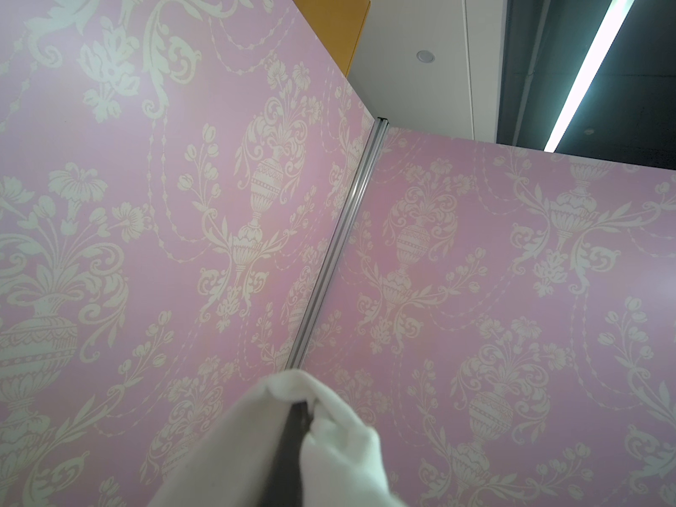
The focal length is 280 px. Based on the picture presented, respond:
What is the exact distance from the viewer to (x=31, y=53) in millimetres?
227

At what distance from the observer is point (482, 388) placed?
66.8 cm

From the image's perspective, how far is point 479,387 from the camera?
2.199 feet

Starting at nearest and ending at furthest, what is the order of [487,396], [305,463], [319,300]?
[305,463] < [487,396] < [319,300]

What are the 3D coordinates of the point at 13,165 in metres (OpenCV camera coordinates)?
(-0.306, -0.078, 0.239)

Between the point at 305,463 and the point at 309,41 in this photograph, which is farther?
the point at 309,41

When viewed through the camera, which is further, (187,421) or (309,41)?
(187,421)

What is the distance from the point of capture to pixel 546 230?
2.113 ft

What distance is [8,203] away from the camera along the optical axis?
244 millimetres

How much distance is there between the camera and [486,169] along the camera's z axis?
699 millimetres

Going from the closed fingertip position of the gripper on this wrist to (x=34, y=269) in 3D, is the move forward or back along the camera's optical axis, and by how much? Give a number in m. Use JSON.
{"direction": "forward", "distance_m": 0.181}

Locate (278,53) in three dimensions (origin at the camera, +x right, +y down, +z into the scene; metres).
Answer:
(-0.100, -0.305, 0.452)

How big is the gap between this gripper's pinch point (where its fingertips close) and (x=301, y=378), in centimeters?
1.2

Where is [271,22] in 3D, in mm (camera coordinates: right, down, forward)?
(-104, -332, 423)

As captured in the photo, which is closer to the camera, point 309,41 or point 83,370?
point 83,370

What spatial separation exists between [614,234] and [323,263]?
62.0cm

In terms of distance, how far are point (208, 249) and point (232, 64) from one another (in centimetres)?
26.6

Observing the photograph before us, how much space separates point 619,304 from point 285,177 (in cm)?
67.8

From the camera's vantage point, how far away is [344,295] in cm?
82.0

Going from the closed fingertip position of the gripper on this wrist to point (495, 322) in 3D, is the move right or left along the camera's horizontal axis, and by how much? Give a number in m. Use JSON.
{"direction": "right", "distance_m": 0.355}

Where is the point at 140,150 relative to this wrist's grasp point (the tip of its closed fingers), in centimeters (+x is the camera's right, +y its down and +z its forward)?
(-23.5, -16.8, 23.3)

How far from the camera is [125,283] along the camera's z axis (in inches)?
14.25

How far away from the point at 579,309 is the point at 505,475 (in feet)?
1.166

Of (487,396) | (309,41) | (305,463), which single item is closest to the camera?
(305,463)

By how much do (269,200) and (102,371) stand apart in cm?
36.3

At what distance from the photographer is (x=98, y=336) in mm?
355

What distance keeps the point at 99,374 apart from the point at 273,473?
1.501 ft
